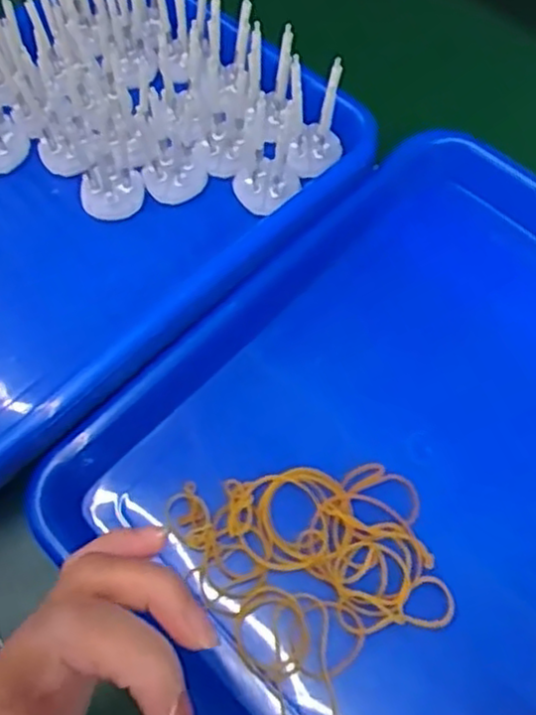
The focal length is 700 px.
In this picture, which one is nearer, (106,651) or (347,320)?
(106,651)

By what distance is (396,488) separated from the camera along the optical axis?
351 millimetres

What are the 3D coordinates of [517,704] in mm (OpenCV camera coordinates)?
(107, 148, 323)

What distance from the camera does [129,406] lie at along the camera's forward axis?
34.7 centimetres

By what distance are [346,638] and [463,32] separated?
127.1 centimetres

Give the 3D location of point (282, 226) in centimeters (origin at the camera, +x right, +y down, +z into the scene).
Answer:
(0.7, -7.2, 37.6)

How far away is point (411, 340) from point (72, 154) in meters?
0.23

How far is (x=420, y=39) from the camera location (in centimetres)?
143.6

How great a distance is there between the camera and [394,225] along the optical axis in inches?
16.29

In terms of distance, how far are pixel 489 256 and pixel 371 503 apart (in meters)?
0.17

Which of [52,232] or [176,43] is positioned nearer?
[52,232]

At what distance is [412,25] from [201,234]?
1459 millimetres

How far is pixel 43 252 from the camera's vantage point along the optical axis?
390 mm

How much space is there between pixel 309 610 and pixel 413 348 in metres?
0.16

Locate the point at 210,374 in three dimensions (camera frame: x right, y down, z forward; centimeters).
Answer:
(-3.1, 0.8, 37.2)

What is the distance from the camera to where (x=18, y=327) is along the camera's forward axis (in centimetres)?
37.3

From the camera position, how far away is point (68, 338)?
1.206 ft

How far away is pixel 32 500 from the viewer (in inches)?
12.64

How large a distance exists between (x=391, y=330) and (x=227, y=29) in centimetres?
21.9

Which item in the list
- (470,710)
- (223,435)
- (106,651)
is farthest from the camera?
(223,435)

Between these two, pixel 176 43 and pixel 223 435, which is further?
pixel 176 43

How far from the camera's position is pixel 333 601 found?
1.081ft

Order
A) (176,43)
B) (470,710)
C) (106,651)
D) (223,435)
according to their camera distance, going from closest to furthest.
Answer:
1. (106,651)
2. (470,710)
3. (223,435)
4. (176,43)
